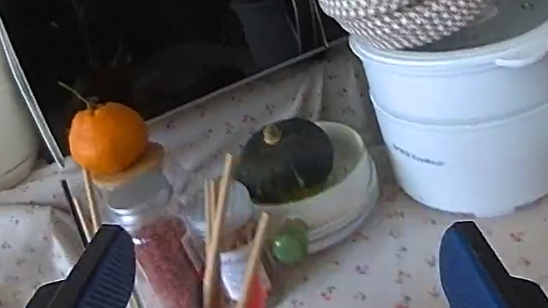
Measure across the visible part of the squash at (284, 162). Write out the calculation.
Physical size ≈ 8.3 cm
Edge pixels: (276, 121), (292, 201)
Size in pixels = √((292 − 276)² + (201 − 121)²) = 82 px
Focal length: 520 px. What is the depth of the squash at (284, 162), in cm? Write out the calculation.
Distance = focal length × physical size / size in pixels = 520 × 8.3 / 82 = 52.6 cm
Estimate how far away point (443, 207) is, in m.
0.49
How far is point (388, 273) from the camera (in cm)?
45.9
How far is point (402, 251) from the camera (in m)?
0.48
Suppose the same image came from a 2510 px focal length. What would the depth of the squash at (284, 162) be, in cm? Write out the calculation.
Distance = focal length × physical size / size in pixels = 2510 × 8.3 / 82 = 254.1 cm
